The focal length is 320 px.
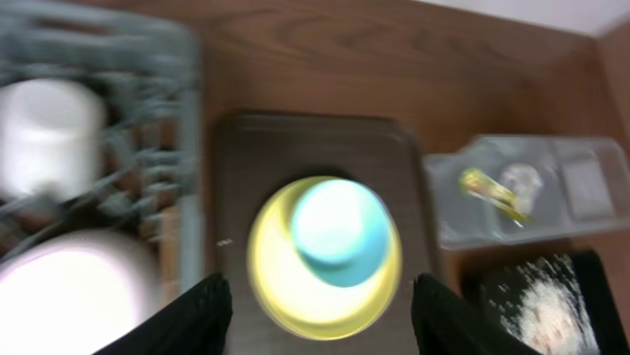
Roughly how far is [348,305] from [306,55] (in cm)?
34.1

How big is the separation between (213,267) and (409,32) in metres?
0.486

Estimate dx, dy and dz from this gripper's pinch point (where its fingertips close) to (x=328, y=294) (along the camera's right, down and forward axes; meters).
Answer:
(0.014, 0.104, 0.284)

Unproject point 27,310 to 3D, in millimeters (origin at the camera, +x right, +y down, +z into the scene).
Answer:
(-185, 84, 202)

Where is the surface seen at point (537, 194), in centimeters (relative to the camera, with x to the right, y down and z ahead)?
(38.6, 2.9, 55.4)

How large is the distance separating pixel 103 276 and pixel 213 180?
0.531 feet

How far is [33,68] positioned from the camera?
307mm

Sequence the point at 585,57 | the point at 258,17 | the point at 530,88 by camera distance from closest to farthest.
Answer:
the point at 258,17 → the point at 530,88 → the point at 585,57

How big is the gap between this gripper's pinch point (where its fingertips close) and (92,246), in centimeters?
21.5

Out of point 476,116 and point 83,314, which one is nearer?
point 83,314

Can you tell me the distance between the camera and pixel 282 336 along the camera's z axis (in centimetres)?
35.0

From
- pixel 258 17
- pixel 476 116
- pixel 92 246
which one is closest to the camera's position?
pixel 92 246

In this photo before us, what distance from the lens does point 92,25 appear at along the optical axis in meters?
0.290

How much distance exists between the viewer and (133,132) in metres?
0.343

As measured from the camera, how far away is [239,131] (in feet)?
1.285

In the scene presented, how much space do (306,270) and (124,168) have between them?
225mm

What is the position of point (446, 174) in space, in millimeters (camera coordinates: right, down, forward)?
(197, -6, 488)

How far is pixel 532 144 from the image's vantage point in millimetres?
457

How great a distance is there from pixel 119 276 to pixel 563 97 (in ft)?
2.728

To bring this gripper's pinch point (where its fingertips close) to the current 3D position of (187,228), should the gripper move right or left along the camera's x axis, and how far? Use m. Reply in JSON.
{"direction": "left", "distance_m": 0.103}

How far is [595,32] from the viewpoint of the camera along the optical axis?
2.503ft

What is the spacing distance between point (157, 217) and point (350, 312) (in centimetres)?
24.3

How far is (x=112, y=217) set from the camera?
12.36 inches

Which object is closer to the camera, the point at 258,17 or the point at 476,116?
the point at 258,17

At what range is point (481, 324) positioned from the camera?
0.208 ft

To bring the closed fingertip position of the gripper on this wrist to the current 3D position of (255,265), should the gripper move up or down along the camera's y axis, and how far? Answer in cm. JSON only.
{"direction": "down", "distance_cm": 6.4}

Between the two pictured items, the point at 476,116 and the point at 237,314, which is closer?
the point at 237,314
